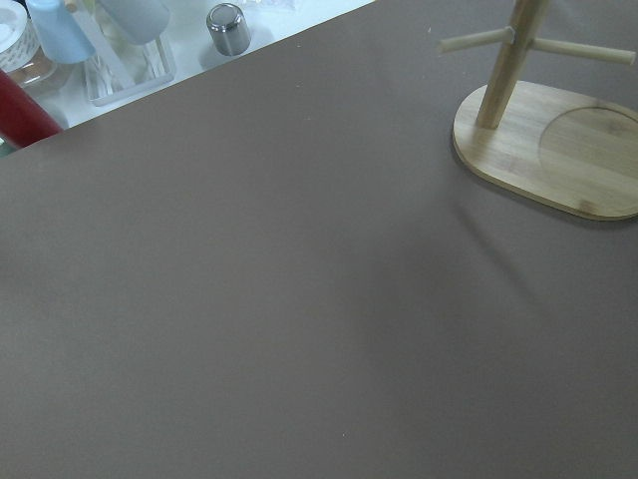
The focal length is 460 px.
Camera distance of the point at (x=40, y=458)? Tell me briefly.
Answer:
Somewhere near 0.424 metres.
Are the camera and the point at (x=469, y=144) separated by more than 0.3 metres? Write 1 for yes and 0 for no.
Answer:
1
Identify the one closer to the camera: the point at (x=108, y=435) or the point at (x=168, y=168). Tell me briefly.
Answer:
The point at (x=108, y=435), it seems.
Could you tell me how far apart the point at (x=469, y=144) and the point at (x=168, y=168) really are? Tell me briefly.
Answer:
Somewhere around 0.333 metres.
